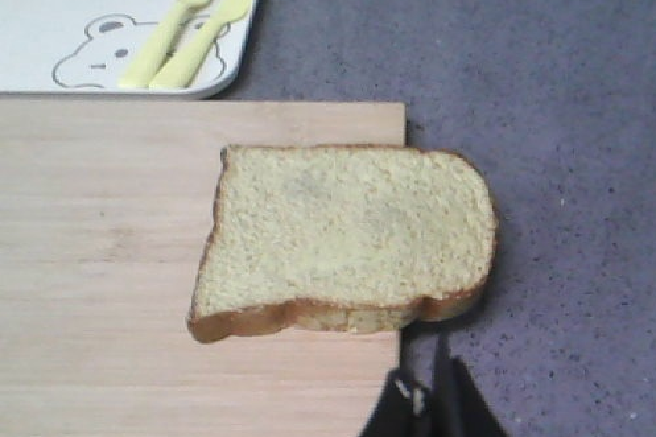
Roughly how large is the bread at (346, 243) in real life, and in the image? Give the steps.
Actual span ≈ 13.9 cm
Edge pixels: (206, 243), (494, 243)
Span in the image = 494 - 206 = 288 px
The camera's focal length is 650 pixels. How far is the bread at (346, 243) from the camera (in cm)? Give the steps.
Depth = focal length * actual span / span in the image = 650 * 13.9 / 288 = 31.4 cm
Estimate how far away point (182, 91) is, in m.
0.416
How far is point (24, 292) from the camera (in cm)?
31.3
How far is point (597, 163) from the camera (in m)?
0.401
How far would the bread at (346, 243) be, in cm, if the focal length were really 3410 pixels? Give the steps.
Depth = focal length * actual span / span in the image = 3410 * 13.9 / 288 = 164.6 cm
